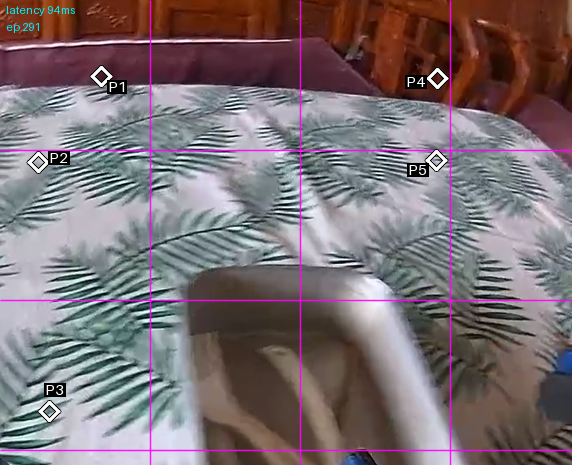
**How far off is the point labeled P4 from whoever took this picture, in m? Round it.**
That's 0.95 metres.

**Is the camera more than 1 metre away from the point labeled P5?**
no

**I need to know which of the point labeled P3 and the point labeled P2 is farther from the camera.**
The point labeled P2 is the more distant one.

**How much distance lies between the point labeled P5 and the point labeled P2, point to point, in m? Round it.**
Somewhere around 0.43 metres.

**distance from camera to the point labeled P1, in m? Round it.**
The point labeled P1 sits about 0.93 metres away.

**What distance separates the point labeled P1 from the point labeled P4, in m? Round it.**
My estimate is 0.62 metres.

